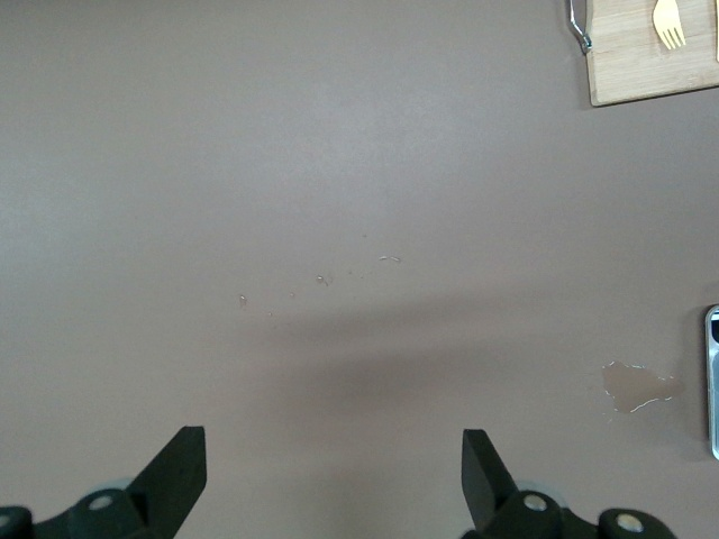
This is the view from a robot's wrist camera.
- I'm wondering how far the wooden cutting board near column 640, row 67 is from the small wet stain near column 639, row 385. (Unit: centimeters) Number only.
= 38.3
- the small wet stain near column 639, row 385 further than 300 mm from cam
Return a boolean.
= true
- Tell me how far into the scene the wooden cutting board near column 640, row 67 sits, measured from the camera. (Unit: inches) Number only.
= 19.3
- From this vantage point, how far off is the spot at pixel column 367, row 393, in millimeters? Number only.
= 566
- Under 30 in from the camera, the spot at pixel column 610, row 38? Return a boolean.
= true
